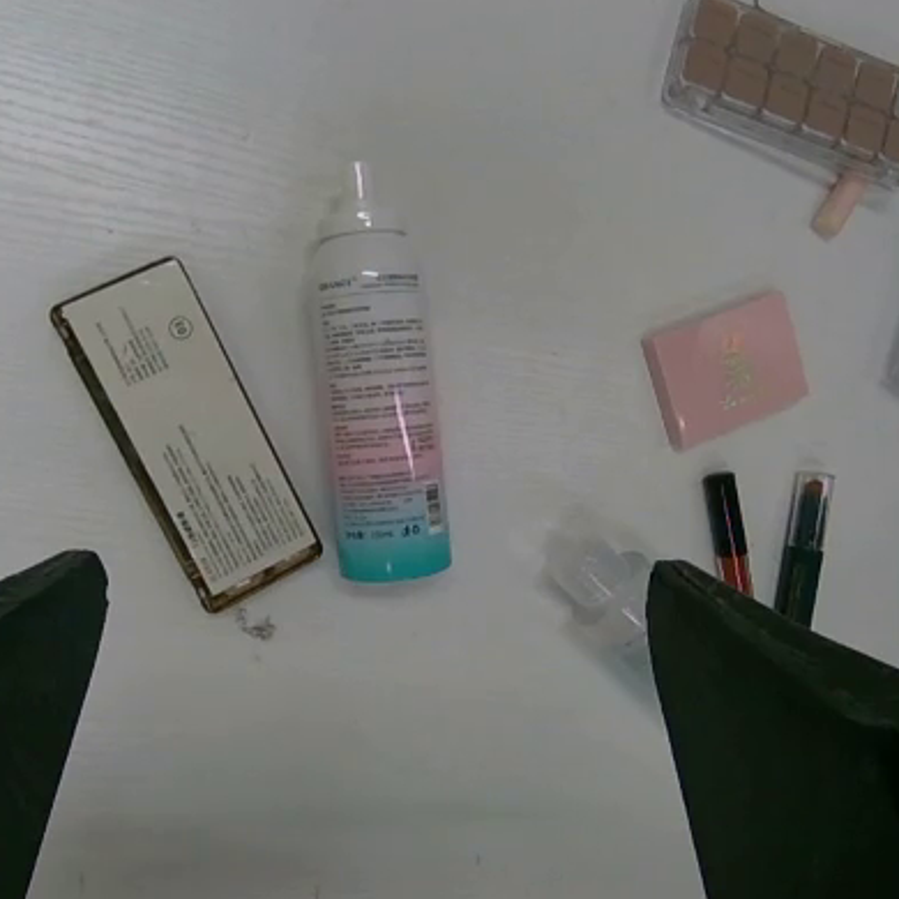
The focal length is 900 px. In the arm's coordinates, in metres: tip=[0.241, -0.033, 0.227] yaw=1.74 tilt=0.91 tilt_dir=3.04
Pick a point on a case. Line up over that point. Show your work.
Case: pixel (183, 429)
Spot straight below the gripper: (217, 506)
Error right in the image ≈ -0.013 m
Error up in the image ≈ 0.030 m
Image right, in the arm's axes = (cos(yaw), sin(yaw)) = (cos(1.74), sin(1.74)) = (-0.168, 0.986)
Image up, in the arm's axes = (-sin(yaw), cos(yaw)) = (-0.986, -0.168)
Move = error right · image right + error up · image up = -0.013 · (-0.168, 0.986) + 0.030 · (-0.986, -0.168) = (-0.027, -0.018) m
New position = tip + move = (0.241, -0.033) + (-0.027, -0.018) = (0.214, -0.051) m
Length of the move = √((-0.027)² + (-0.018)²) = 0.032 m
Lined up before moving (within 0.02 m)? 0.032 ≥ 0.02, so no
